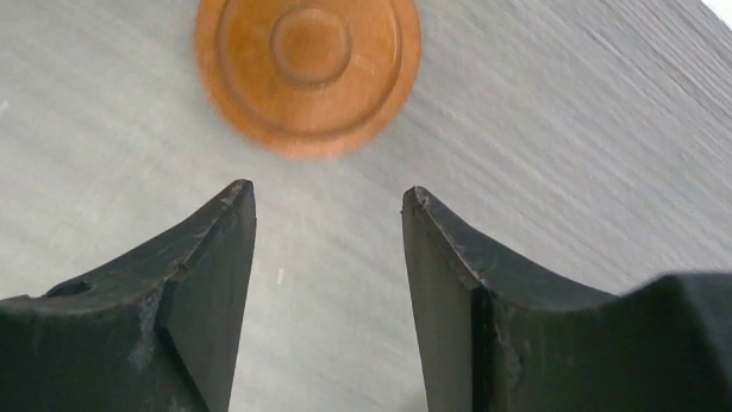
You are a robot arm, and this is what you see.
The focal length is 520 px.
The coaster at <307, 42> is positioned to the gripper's left.
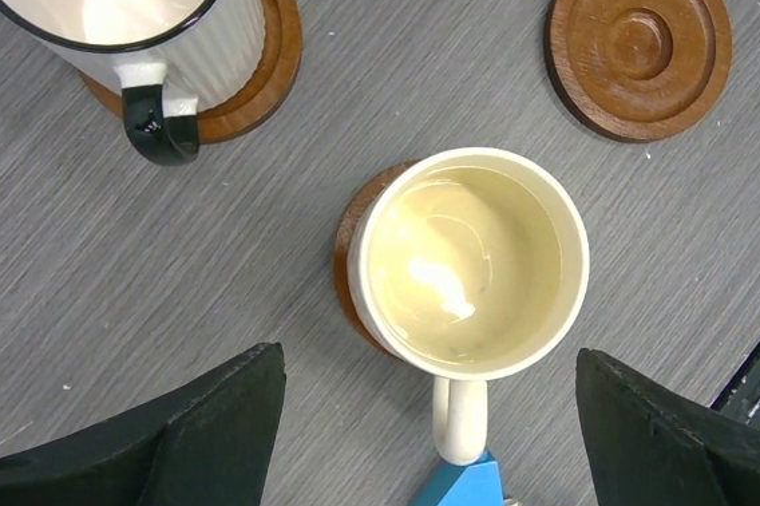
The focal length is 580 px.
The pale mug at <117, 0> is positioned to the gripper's left.
